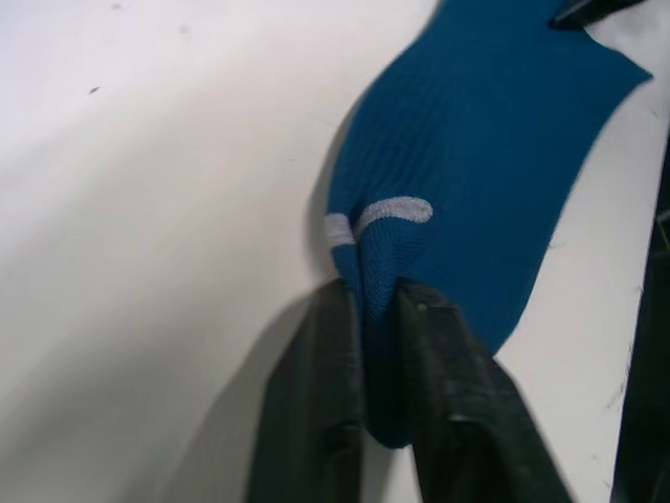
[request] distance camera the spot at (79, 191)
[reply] about 9.2 cm
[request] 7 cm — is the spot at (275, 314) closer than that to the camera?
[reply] no
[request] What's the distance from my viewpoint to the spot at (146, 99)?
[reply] about 10.6 cm
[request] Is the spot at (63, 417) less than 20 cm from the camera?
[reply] yes
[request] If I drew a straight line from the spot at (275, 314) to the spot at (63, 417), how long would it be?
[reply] about 4.5 cm
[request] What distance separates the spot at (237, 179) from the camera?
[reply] about 10.6 cm
